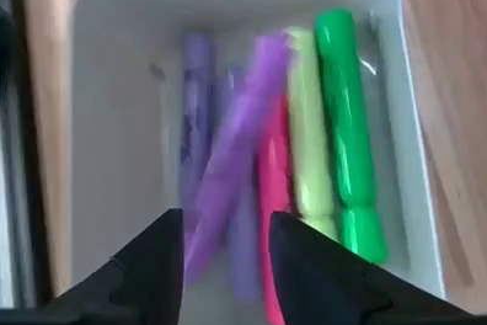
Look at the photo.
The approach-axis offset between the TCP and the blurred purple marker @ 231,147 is 0.09 meters.
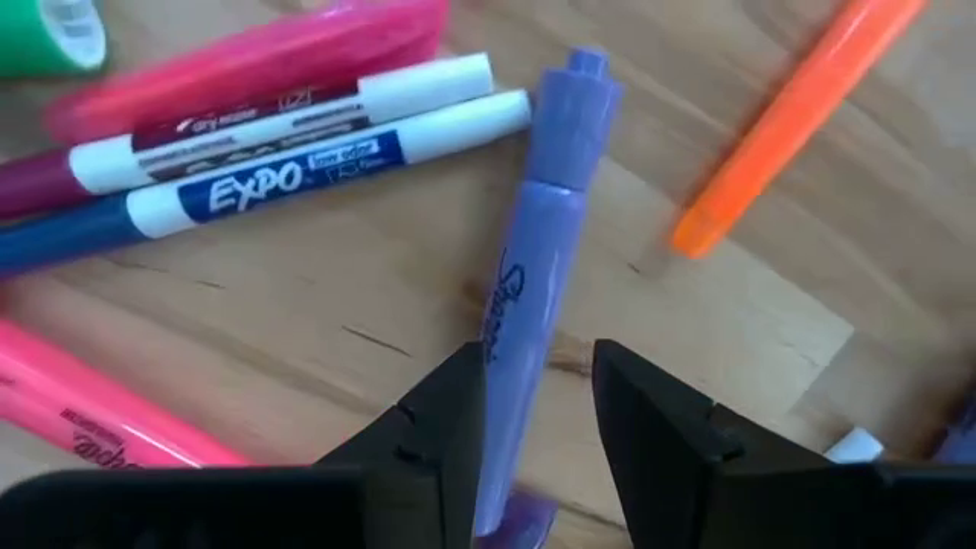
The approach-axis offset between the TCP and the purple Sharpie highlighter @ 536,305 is 0.01 meters.
